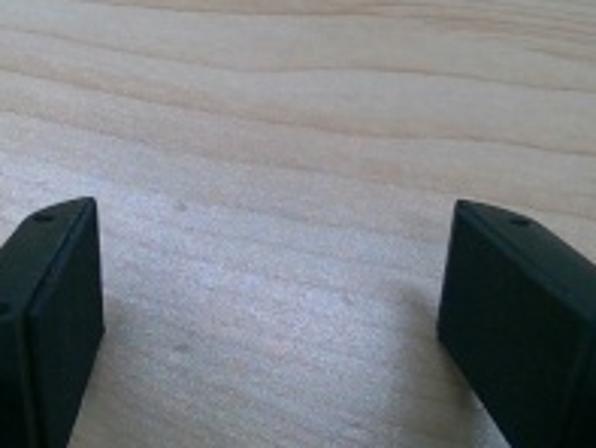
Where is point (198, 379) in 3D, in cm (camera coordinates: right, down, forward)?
(-1.6, 2.5, 10.4)

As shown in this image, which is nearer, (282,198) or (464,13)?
(282,198)

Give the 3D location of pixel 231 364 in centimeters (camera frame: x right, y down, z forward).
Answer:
(-1.1, 2.3, 10.6)

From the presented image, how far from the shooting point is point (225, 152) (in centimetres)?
12.6

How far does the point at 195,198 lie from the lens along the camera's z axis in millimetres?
120

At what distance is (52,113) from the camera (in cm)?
12.5

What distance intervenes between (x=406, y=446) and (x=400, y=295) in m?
0.025

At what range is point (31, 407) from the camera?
0.211ft

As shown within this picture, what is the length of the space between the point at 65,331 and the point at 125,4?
0.304 ft

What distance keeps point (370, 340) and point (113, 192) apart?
53mm

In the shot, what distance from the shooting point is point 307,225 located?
0.120m

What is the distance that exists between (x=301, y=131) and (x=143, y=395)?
0.194 feet

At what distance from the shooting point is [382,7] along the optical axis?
0.490ft

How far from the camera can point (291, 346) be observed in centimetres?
10.8

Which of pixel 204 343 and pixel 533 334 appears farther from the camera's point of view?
pixel 204 343

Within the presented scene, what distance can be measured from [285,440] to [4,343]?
2.06 inches

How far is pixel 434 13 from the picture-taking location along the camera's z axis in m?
0.150

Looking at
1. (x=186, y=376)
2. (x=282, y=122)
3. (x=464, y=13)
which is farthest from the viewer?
(x=464, y=13)

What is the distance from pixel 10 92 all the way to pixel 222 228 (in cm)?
5.3

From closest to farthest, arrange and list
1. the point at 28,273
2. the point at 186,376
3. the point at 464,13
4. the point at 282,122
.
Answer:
1. the point at 28,273
2. the point at 186,376
3. the point at 282,122
4. the point at 464,13

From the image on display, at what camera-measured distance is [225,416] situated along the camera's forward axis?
0.101 m

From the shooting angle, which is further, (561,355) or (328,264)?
(328,264)

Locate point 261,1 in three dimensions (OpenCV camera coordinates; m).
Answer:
(-0.008, -0.049, 0.146)
